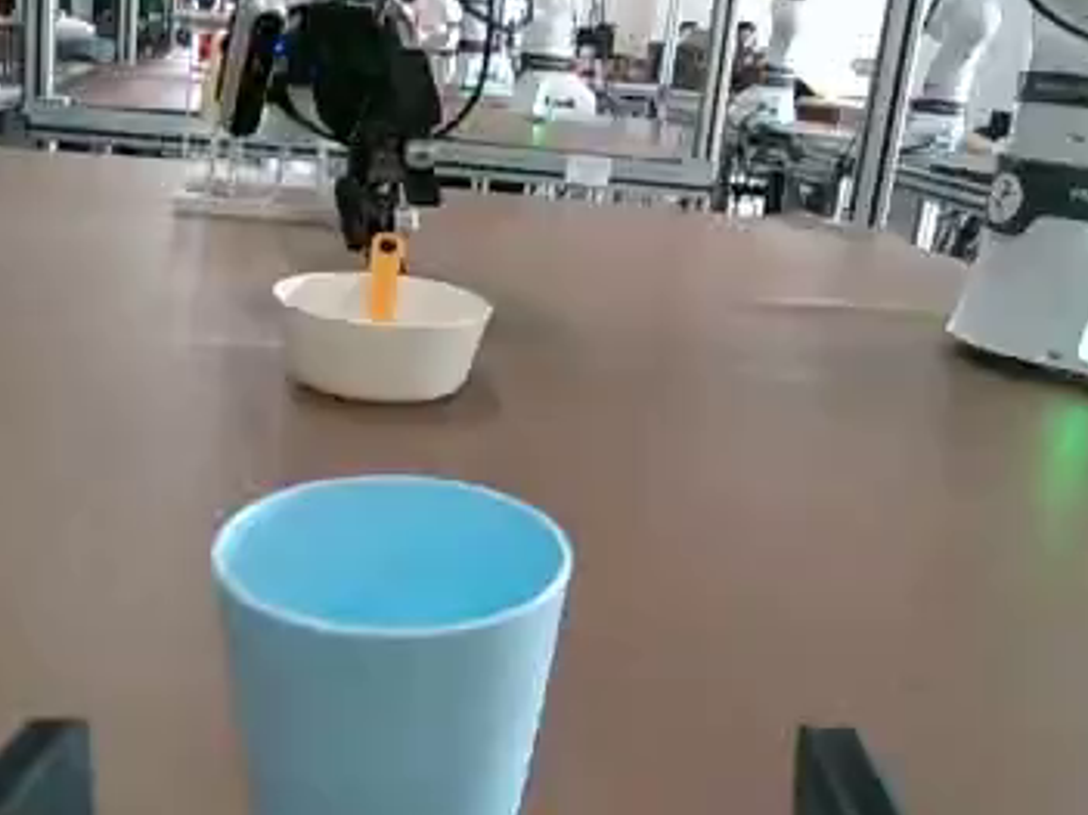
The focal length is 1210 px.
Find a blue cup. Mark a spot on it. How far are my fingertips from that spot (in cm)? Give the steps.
Where the fingertips would meet: at (450, 739), depth ≈ 15.6 cm
Blue cup: at (398, 711), depth ≈ 23.7 cm
Forward = object depth - fingertip depth = 23.7 - 15.6 = 8.1 cm
Right of the fingertips ≈ -1.4 cm
Down from the fingertips ≈ 2.1 cm
Total distance = sqrt(forward^2 + right^2 + down^2) = sqrt(8.1^2 + (-1.4)^2 + 2.1^2) = 8.5 cm
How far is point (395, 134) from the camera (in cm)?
79.0
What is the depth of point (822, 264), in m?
1.216
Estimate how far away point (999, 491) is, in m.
0.611
